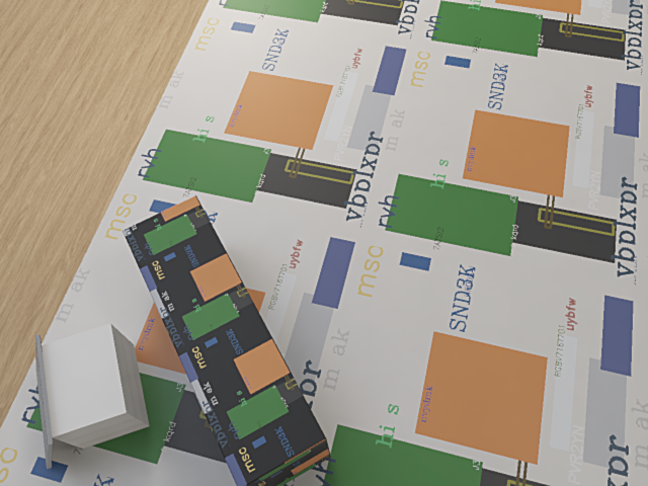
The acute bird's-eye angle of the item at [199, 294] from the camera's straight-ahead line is 24 degrees.
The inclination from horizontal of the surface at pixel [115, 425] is 90 degrees.
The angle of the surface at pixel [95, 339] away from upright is 90 degrees.
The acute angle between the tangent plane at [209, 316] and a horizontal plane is 0 degrees.
